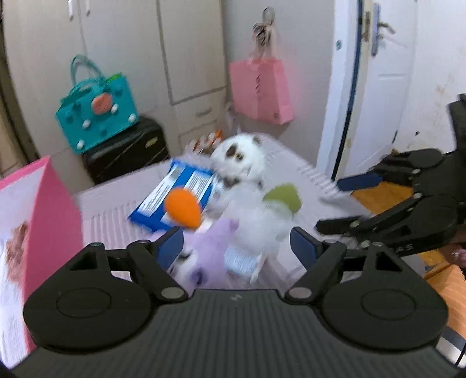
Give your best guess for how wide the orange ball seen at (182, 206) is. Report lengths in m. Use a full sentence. The width across the orange ball seen at (182, 206) works out to 0.035 meters.
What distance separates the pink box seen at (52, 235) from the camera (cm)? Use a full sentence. The depth of the pink box seen at (52, 235) is 15.2 centimeters.
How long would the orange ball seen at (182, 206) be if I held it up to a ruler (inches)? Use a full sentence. Measured along its longest side, the orange ball seen at (182, 206) is about 1.9 inches.
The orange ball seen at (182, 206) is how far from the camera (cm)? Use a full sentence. In this image, the depth of the orange ball seen at (182, 206) is roughly 22.6 centimeters.
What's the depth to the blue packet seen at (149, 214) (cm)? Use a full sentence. Seen from the camera, the blue packet seen at (149, 214) lies at a depth of 24.9 centimeters.
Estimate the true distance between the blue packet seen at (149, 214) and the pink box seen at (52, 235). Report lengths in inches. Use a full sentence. Between the blue packet seen at (149, 214) and the pink box seen at (52, 235), the distance is 4.8 inches.
